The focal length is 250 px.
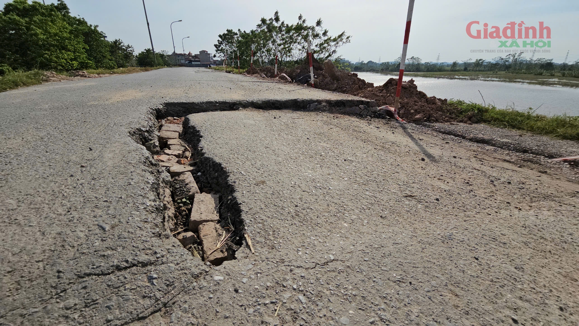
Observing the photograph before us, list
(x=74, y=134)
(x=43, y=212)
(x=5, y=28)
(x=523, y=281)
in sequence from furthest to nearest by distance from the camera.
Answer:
(x=5, y=28), (x=74, y=134), (x=43, y=212), (x=523, y=281)

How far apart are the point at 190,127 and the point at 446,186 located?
10.7 feet

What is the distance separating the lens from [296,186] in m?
2.15

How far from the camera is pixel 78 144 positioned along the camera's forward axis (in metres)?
2.55

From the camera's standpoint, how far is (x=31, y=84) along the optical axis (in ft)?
23.8

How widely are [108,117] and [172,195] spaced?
208cm

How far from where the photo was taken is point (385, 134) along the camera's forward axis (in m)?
3.79

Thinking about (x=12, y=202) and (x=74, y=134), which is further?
(x=74, y=134)

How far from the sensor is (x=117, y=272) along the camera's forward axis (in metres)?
1.20

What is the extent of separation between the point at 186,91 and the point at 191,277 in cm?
533

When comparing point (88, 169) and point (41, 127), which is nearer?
point (88, 169)

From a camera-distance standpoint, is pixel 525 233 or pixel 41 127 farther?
pixel 41 127

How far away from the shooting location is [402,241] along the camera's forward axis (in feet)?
5.16

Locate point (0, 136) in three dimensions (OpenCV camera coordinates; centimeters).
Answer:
(-316, -29, 271)

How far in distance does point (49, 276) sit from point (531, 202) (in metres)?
3.28

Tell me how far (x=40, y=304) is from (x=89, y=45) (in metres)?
25.2

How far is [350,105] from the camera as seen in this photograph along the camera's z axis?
16.8 feet

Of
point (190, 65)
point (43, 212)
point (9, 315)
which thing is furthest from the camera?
point (190, 65)

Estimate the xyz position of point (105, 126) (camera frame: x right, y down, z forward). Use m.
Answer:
(-2.28, -0.45, 3.09)

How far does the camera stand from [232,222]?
1852mm

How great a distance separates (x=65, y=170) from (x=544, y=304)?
323 centimetres

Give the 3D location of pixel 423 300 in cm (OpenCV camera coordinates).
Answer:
(64, 65, 118)

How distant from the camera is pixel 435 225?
1757mm
